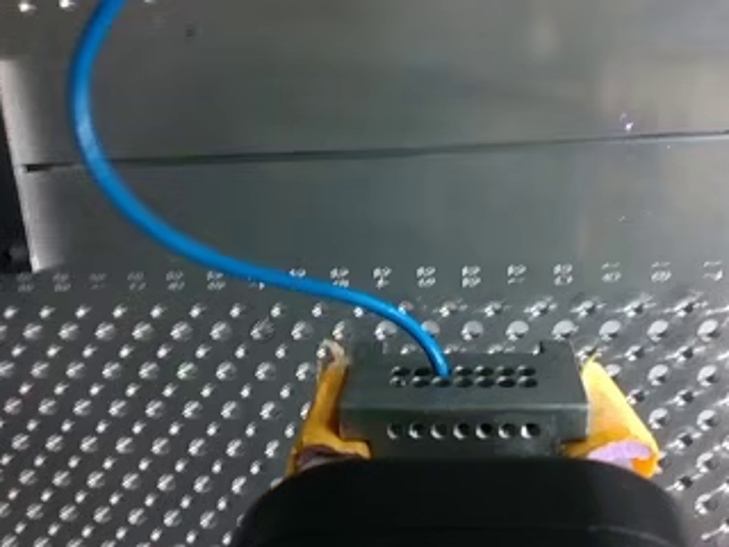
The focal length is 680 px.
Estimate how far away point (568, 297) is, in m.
0.29
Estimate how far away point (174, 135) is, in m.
0.31
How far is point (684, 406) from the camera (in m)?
0.30
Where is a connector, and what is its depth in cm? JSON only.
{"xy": [463, 395], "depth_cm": 11.8}
